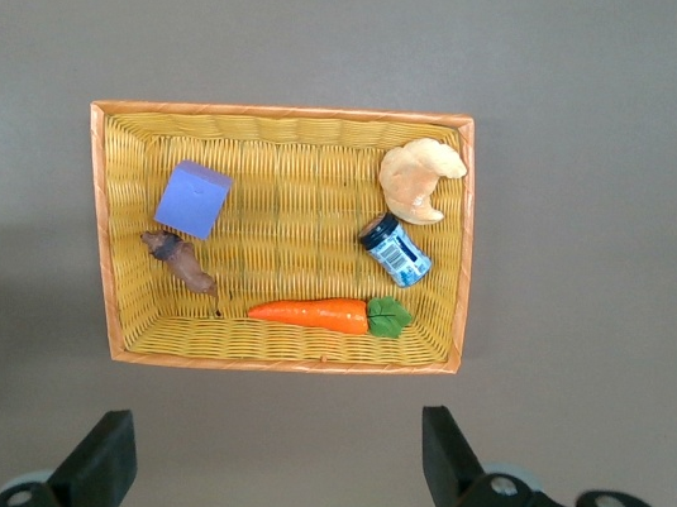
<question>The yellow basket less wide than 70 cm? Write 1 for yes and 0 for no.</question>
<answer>1</answer>
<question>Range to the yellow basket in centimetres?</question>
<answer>Maybe 56.3 cm.</answer>
